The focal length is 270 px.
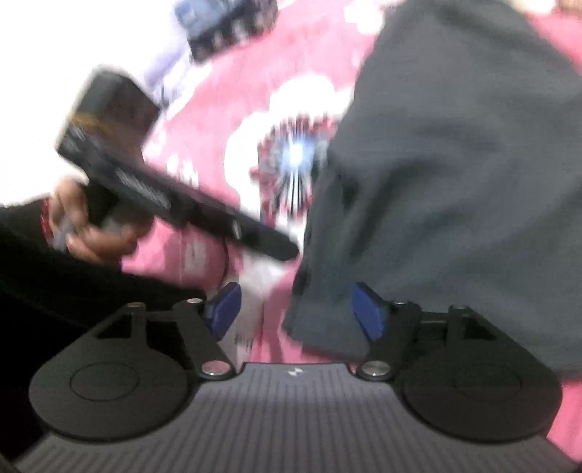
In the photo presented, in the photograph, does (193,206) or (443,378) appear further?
(193,206)

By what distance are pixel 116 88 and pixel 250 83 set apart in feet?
0.926

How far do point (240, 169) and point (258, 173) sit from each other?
0.029 metres

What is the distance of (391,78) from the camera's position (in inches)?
8.34

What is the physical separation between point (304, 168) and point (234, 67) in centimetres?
36.1

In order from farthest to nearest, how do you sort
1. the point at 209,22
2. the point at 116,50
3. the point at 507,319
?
the point at 116,50 > the point at 209,22 > the point at 507,319

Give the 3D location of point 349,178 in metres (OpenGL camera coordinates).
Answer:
(0.037, 0.031, -0.185)

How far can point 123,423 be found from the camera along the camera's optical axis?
1.22 inches

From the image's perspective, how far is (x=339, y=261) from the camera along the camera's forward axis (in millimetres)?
178

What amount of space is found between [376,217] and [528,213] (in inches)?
4.14

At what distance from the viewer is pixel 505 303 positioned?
0.375ft

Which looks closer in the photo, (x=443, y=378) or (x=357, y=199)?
(x=443, y=378)

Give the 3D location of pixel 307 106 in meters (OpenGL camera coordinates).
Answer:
(0.013, 0.134, -0.289)

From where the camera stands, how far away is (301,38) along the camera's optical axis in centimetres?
40.7

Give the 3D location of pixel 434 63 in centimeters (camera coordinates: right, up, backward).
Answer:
(13.4, 15.5, -20.2)

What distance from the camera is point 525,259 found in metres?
0.115

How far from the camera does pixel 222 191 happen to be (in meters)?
0.288

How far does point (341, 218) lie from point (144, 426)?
171 mm

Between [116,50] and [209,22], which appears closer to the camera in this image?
[209,22]

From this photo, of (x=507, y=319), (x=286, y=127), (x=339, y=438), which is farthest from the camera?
(x=286, y=127)

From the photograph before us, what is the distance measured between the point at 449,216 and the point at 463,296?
50 mm

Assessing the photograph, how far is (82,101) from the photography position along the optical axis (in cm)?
13.0

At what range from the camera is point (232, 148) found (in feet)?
1.030
